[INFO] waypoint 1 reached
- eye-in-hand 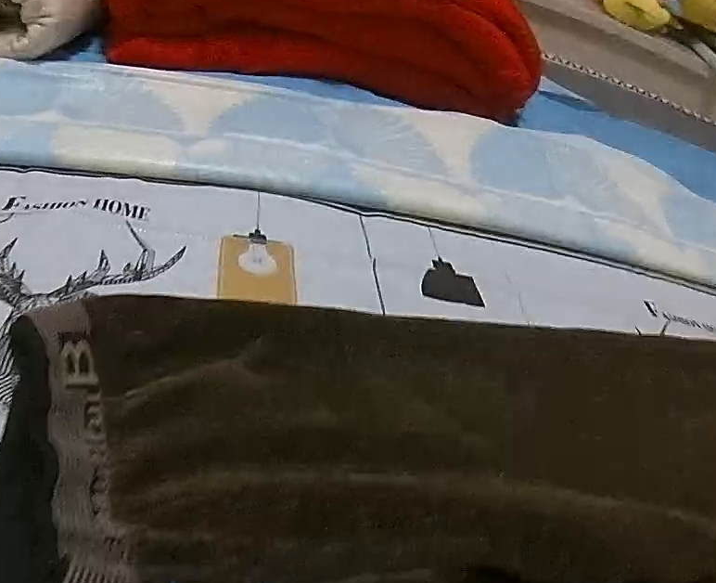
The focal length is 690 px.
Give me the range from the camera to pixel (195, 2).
Around 0.788 m
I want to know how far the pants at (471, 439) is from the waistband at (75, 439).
Around 0.242 m
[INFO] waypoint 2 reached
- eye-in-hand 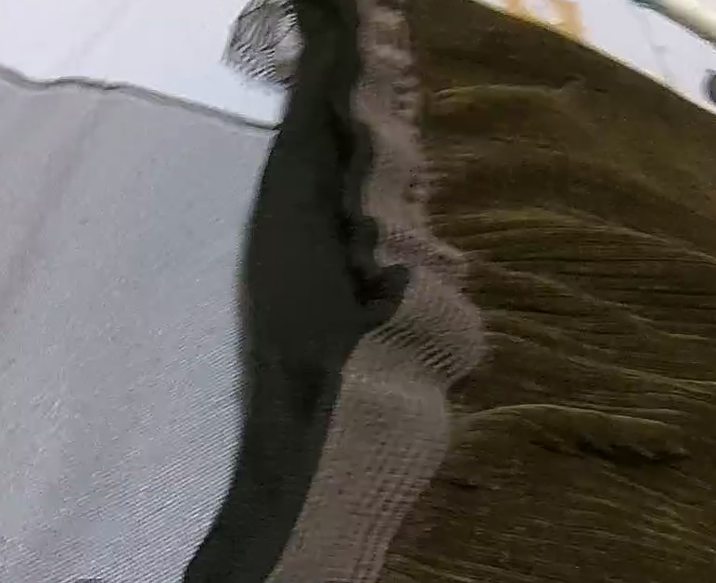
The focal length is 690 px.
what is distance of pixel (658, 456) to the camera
Around 0.217 m
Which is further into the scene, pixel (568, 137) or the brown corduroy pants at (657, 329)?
Pixel (568, 137)
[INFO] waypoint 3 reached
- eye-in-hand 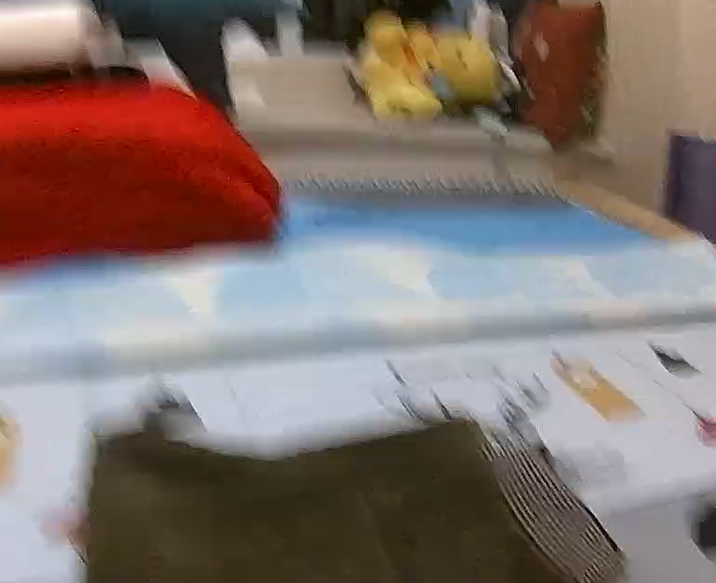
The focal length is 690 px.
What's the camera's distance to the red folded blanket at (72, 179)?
Around 0.864 m
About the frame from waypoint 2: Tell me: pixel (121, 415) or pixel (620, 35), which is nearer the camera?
Pixel (121, 415)
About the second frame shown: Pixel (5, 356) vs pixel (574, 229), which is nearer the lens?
Pixel (5, 356)
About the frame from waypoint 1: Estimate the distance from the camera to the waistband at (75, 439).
Around 0.329 m
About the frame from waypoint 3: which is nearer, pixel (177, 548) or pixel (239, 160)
Pixel (177, 548)
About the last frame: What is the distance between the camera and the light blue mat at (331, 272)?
Around 0.972 m
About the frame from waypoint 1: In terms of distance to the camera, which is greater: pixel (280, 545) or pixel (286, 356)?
Pixel (286, 356)
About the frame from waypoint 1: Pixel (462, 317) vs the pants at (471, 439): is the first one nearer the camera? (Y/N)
N
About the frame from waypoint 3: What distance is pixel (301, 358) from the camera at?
Around 0.745 m
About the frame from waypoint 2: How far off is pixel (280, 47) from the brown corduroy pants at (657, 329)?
Around 0.213 m
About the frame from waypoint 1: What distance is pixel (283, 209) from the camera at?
Around 0.626 m
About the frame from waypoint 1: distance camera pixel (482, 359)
Around 0.502 m
